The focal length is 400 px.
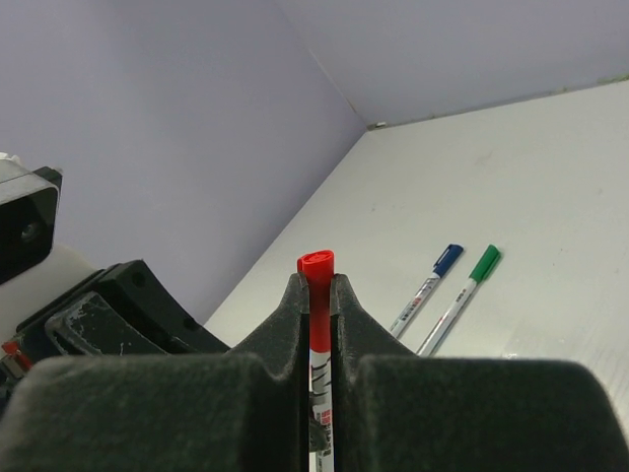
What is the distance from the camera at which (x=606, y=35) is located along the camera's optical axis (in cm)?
44.8

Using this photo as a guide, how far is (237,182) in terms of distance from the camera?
77.9cm

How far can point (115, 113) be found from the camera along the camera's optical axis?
26.26 inches

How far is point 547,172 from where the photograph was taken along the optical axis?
42.3 cm

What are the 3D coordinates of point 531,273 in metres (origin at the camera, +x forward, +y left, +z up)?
(0.350, -0.194, -0.034)

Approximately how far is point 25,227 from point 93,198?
573 mm

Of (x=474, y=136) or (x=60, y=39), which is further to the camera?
(x=60, y=39)

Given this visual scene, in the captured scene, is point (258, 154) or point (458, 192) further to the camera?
point (258, 154)

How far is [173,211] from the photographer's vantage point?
730 millimetres

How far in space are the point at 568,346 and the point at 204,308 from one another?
2.089 ft

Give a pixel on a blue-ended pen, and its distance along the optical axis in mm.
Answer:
[430,281], 415 mm

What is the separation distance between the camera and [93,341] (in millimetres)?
158

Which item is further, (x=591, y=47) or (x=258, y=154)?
(x=258, y=154)

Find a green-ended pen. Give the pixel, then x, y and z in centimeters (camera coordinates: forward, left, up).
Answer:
(462, 296), at (37.3, -14.0, -5.8)

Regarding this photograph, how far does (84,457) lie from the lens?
30mm

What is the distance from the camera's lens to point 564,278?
1.066ft

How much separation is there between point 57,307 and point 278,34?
74.9cm

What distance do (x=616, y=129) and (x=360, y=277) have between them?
1.057 ft

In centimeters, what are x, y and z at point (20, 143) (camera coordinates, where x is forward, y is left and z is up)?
(61.2, 44.7, 14.1)
